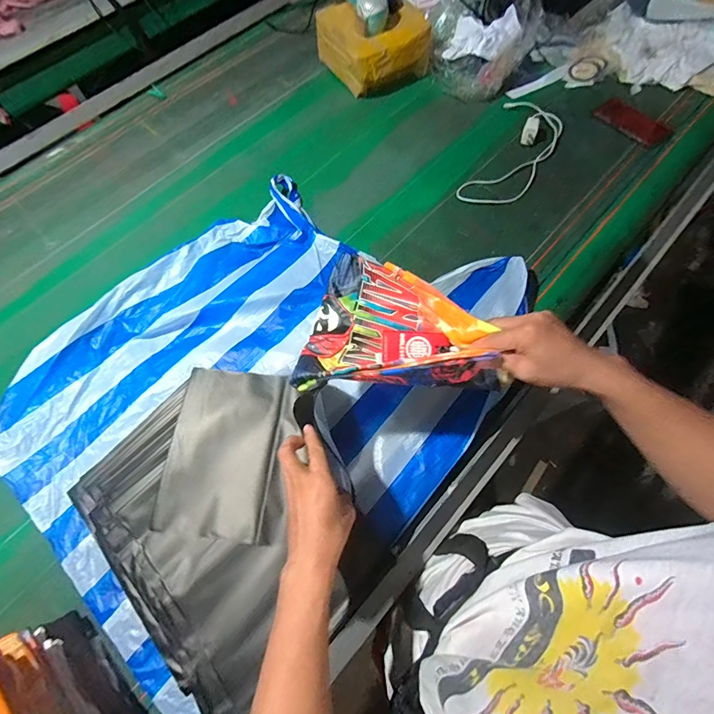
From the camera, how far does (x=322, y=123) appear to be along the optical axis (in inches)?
37.26

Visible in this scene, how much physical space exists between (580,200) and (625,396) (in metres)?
0.534

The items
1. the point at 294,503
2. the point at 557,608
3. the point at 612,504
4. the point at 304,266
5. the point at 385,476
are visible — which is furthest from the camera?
the point at 612,504

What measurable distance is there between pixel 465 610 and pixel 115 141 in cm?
120.1

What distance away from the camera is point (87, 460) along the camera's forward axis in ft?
2.090

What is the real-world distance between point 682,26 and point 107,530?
152.7 centimetres

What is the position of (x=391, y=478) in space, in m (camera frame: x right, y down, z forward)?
(0.053, 0.186, 0.595)

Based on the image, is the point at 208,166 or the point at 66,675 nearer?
the point at 66,675

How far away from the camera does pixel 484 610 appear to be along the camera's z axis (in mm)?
403

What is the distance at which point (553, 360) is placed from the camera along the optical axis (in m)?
0.413

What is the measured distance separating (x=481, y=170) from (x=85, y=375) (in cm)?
89.1

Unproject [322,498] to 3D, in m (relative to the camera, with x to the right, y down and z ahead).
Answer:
(-0.039, 0.157, 0.432)

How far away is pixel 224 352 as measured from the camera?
700 millimetres

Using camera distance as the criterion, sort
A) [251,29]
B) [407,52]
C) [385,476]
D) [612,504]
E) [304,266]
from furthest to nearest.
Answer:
1. [612,504]
2. [251,29]
3. [407,52]
4. [304,266]
5. [385,476]

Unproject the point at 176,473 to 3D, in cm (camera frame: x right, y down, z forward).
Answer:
(-28.0, 18.0, 60.3)

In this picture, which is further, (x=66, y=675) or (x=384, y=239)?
(x=384, y=239)

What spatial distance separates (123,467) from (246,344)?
0.906 ft

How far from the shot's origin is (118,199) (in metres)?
0.889

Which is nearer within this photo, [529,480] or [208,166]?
[208,166]

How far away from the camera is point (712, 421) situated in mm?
389

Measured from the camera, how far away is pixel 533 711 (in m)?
0.238

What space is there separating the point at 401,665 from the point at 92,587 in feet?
1.449

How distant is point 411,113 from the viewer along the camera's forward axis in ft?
3.093
